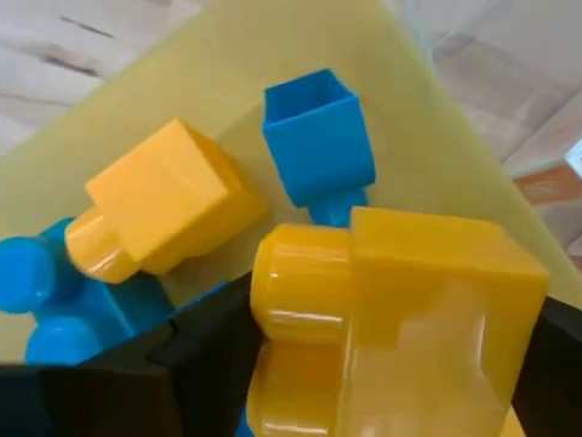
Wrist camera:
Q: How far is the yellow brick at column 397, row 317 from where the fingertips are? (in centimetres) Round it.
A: 3
